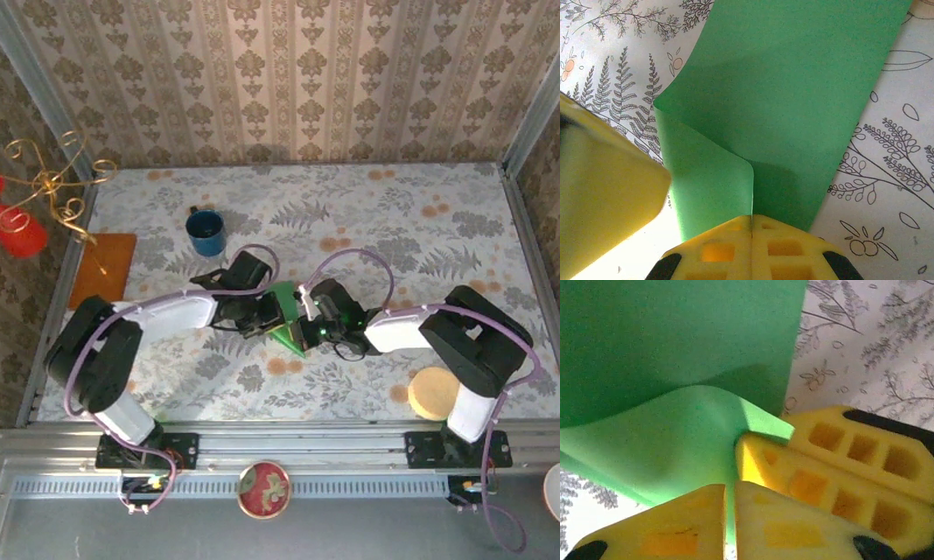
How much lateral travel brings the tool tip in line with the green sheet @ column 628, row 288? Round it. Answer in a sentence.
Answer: Laterally, the green sheet @ column 628, row 288 lies away from the gripper tips by 1 inch left.
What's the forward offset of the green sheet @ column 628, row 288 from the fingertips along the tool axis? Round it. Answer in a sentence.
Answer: The approach depth from the fingertips to the green sheet @ column 628, row 288 is about 1 inch.
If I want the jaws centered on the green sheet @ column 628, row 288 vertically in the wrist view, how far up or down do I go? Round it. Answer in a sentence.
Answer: Relative to where the jaws point in the wrist view, the green sheet @ column 628, row 288 is 2 inches up.
